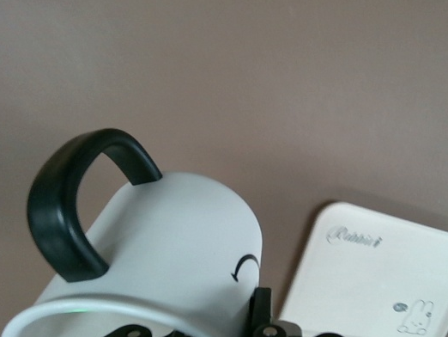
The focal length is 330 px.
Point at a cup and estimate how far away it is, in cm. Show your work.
Location: (173, 244)
Edge pixels: (43, 253), (258, 271)
Apparent size = √((258 - 43)² + (271 - 253)²) = 216 px
Real size ≈ 9.0 cm
Distance from the camera = focal length · real size / apparent size = 330 · 9.0 / 216 = 13.8 cm
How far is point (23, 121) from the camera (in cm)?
33.6
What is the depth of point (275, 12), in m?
0.371
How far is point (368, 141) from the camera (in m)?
0.441
